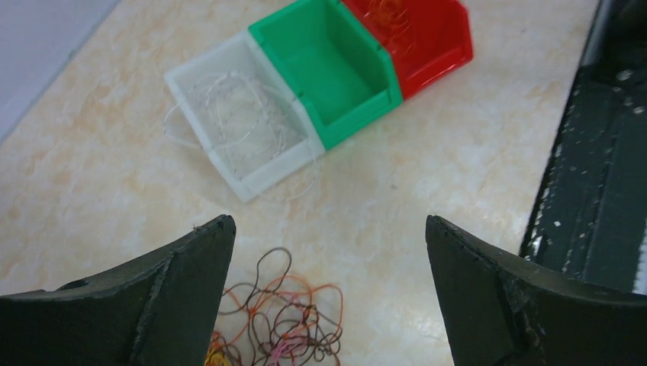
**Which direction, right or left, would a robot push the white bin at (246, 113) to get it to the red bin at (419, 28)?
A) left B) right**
B

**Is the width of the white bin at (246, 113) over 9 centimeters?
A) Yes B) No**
A

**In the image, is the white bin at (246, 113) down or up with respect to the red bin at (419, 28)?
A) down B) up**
A

